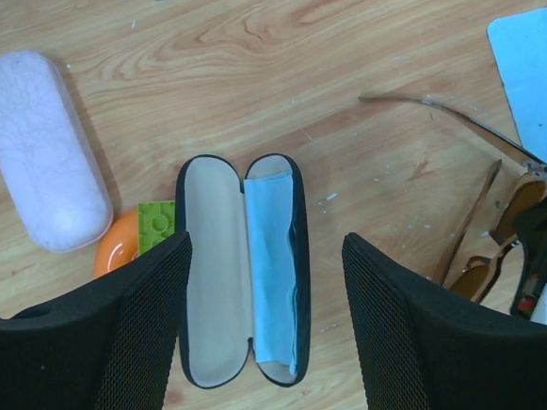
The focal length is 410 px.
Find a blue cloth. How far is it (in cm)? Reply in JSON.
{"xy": [268, 191], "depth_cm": 30.0}
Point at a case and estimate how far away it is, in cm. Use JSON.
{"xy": [233, 297], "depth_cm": 30.9}
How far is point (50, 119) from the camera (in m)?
0.297
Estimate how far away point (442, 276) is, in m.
0.317
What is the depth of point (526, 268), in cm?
21.4
